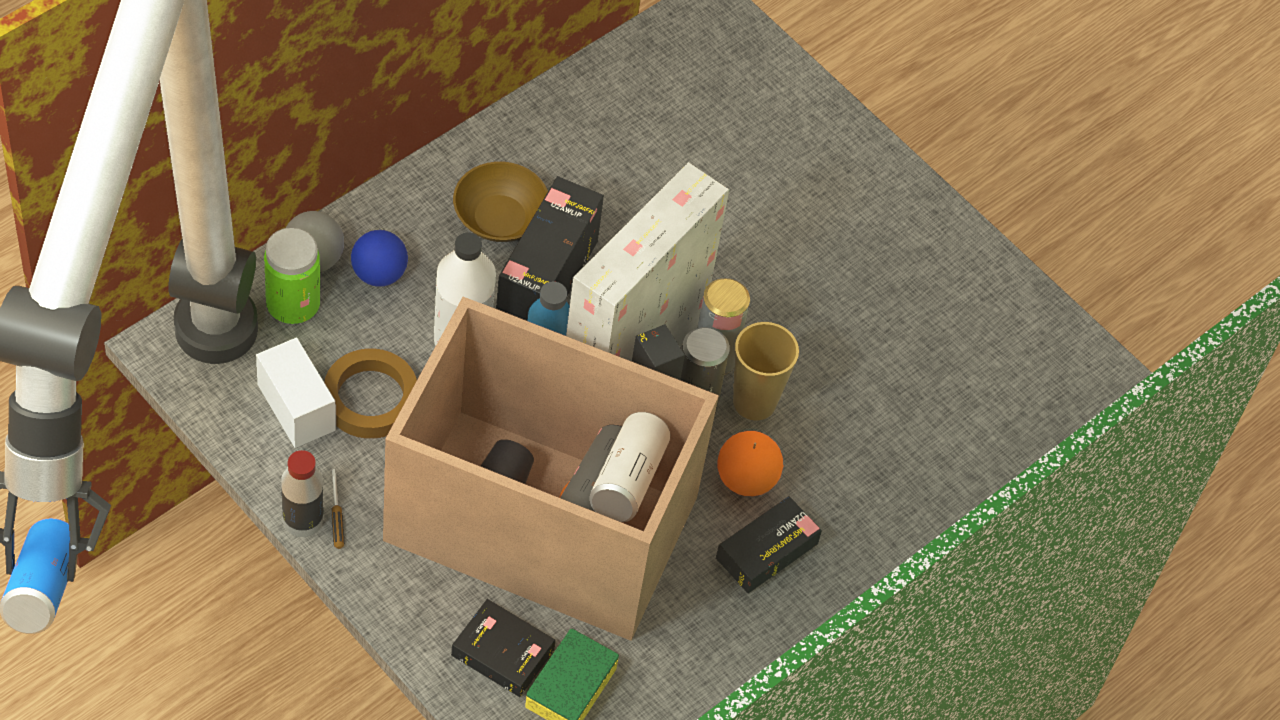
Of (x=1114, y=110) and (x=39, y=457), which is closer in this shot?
(x=39, y=457)

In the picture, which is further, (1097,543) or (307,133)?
(307,133)

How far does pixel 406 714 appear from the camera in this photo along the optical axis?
3803 mm

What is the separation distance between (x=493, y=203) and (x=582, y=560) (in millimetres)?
580

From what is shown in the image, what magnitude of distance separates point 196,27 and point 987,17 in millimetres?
2139

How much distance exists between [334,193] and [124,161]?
3.424 ft

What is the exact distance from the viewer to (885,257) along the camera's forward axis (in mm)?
3389

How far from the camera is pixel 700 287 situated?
10.555ft

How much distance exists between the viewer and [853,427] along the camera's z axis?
3.25m

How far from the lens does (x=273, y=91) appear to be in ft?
11.02

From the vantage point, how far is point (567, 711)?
2986 millimetres

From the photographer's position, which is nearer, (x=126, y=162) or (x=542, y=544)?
(x=126, y=162)

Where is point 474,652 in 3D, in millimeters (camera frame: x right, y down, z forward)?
(-179, 316, 3021)

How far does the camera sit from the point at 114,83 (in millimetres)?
2582

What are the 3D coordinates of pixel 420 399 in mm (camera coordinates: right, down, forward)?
(-234, 42, 2973)

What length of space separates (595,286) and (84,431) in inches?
36.57

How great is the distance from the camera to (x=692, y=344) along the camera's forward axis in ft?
10.28
